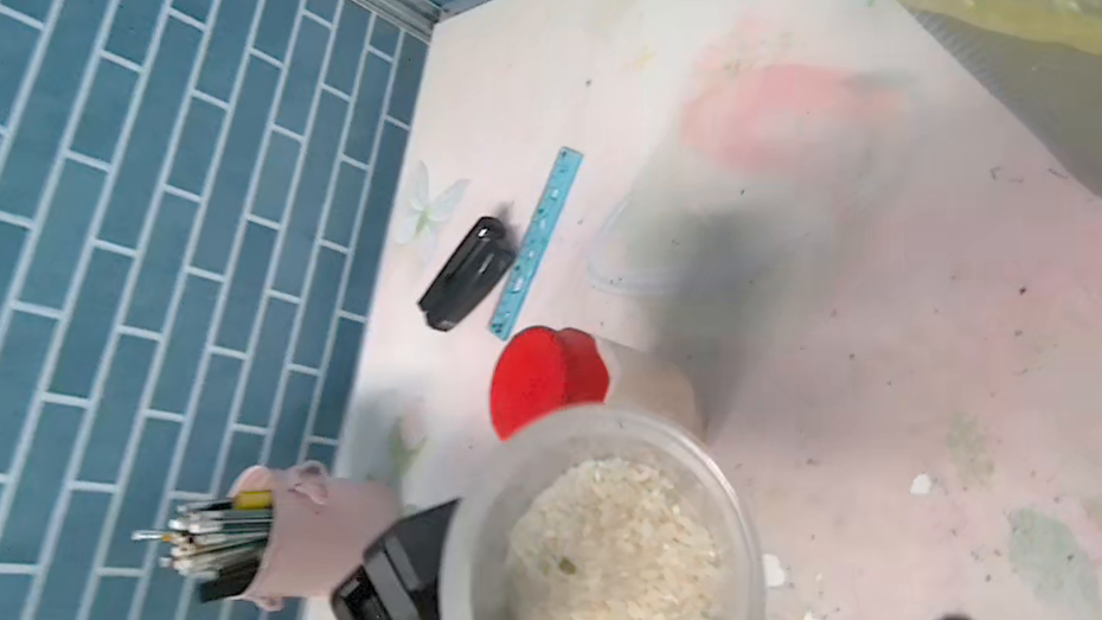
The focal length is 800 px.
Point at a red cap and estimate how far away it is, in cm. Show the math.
Location: (548, 369)
Endpoints: (491, 393), (597, 350)
Apparent span = sqrt((597 - 491)^2 + (393 - 350)^2) = 114 px
Physical span: about 6.6 cm
Depth = focal length * physical span / apparent span = 800 * 6.6 / 114 = 46.3 cm
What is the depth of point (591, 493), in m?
0.218
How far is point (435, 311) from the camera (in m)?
0.705
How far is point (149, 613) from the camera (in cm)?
71.4
